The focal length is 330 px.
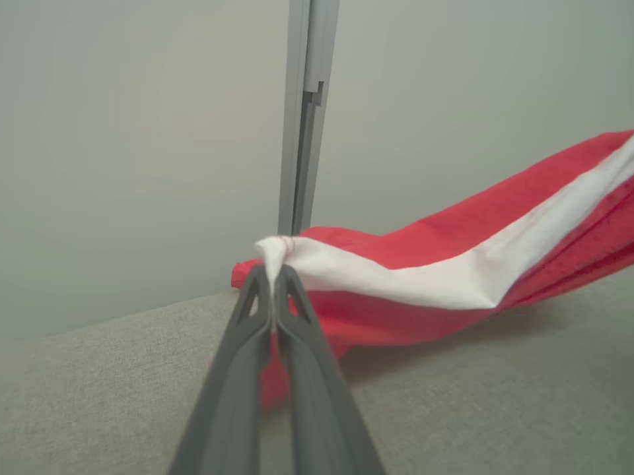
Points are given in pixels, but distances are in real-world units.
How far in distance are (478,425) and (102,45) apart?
0.489 metres

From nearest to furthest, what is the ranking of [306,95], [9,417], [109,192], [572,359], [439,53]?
[9,417], [572,359], [109,192], [306,95], [439,53]

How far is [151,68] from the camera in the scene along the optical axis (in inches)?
14.63

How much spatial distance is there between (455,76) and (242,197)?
1.394ft

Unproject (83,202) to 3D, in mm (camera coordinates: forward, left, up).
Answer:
(409, 319, 47)

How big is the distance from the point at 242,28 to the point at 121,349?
39.6 cm

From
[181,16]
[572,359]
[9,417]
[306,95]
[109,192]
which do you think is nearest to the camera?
[9,417]

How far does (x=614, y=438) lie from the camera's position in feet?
0.652

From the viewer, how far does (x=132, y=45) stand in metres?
0.350

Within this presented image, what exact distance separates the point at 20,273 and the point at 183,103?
337mm

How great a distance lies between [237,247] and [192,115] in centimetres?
24.1

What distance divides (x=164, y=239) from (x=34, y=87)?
0.259 meters

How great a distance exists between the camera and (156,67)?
0.374 metres

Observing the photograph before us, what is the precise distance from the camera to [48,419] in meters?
0.169

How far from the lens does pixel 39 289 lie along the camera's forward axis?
0.439m

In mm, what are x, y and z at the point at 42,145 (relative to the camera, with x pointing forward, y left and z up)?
(353, 334, 113)

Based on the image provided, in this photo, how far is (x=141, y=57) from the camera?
361 mm

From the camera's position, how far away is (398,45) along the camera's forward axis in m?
0.523

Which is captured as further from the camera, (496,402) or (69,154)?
(69,154)

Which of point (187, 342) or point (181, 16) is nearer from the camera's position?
point (187, 342)

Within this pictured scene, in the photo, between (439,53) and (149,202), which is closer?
(149,202)

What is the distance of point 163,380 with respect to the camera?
201 mm

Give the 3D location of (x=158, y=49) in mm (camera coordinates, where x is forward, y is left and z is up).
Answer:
(366, 190, 228)
